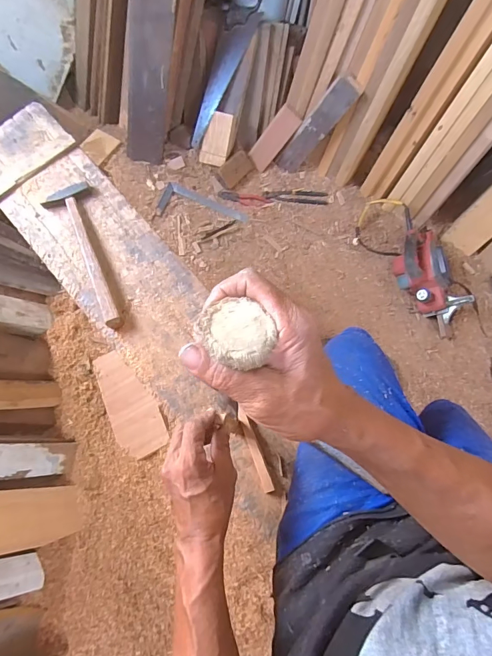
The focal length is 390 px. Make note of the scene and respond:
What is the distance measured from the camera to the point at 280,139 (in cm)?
131.2

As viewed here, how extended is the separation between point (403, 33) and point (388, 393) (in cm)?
93.3

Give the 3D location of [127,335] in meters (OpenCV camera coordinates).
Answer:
(-0.197, 0.013, 0.655)

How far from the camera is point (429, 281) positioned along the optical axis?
1.170 m

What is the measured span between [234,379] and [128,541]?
0.844 m

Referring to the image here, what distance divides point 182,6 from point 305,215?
0.684m

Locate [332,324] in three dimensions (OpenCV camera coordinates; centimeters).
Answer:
(27.8, -1.2, 127.0)

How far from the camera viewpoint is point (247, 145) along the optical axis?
138.4 centimetres

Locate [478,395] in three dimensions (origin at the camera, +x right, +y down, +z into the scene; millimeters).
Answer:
(700, 202, 1188)

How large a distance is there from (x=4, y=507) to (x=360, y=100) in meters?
1.333

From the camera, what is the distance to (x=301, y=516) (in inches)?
18.90

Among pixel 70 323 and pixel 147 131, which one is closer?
pixel 70 323

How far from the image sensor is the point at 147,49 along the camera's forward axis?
3.652 ft

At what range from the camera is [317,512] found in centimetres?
46.8

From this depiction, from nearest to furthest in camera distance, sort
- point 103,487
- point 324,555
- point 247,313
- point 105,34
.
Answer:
point 247,313, point 324,555, point 103,487, point 105,34

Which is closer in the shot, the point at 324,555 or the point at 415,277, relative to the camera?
the point at 324,555

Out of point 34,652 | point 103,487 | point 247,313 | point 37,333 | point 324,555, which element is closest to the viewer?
point 247,313

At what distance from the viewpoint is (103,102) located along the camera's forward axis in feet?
4.503

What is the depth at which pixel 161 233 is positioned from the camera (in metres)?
1.309

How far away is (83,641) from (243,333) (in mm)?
844

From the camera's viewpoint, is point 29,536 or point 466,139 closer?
point 29,536

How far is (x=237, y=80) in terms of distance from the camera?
1.256 m

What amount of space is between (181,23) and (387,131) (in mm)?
695
